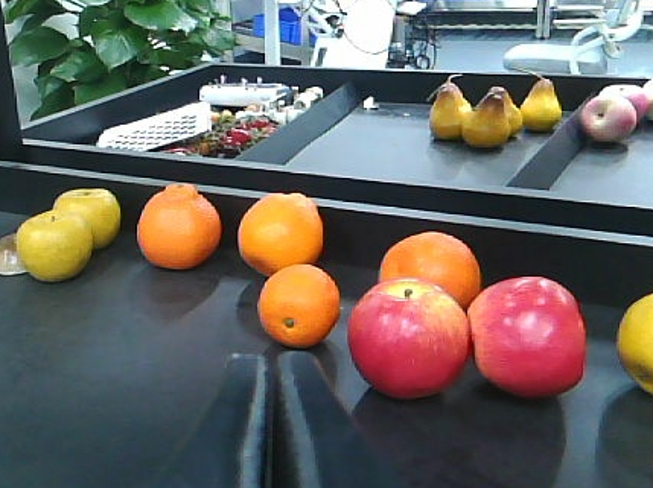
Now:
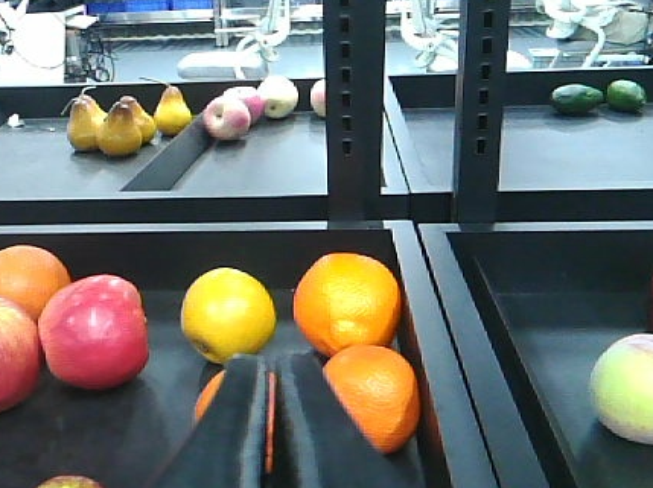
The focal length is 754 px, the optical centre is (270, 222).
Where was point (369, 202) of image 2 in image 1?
out of view
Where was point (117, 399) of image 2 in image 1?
[542, 411]
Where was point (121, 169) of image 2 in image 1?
[488, 162]
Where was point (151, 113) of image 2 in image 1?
[518, 105]
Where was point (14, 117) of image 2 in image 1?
[369, 100]
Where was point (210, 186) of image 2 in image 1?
[595, 191]
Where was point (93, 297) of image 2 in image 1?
[532, 300]
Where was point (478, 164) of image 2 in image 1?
out of view
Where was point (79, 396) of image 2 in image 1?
[500, 398]
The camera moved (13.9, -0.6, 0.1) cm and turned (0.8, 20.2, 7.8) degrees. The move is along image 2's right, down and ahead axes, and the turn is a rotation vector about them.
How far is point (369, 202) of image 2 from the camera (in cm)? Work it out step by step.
Match in image 1: out of view, so can't triangulate
Estimated depth: about 79.3 cm
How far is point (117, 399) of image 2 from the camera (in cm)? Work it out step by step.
Match in image 1: (542, 411)
Lens distortion: small
With the camera's turn undone = (542, 411) rotated by (-0.8, -20.2, -7.8) degrees = (288, 391)
Parallax in x = 288 - 117 = 171 px
Pixels from centre = 288 - 270 = 18 px
Depth = (focal length * move right - pixels from centre * move ahead) / parallax = (754 * 13.9 - 18 * 0.1) / 171 = (10480.6 - 1.8) / 171 = 10478.8 / 171 = 61.3 cm
